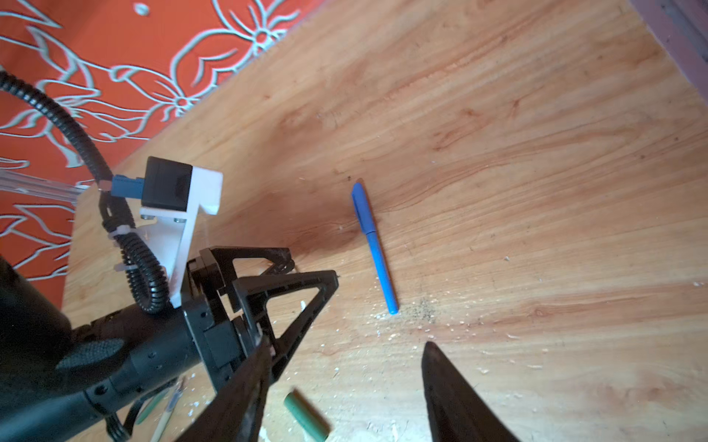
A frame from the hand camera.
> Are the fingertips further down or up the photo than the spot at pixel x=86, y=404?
up
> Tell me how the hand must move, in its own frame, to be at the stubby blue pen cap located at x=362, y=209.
right by 2.2 cm; down by 3.3 cm; forward by 18.8 cm
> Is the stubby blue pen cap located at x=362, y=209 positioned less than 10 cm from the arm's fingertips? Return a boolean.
false
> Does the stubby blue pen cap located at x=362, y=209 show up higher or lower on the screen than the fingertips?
higher
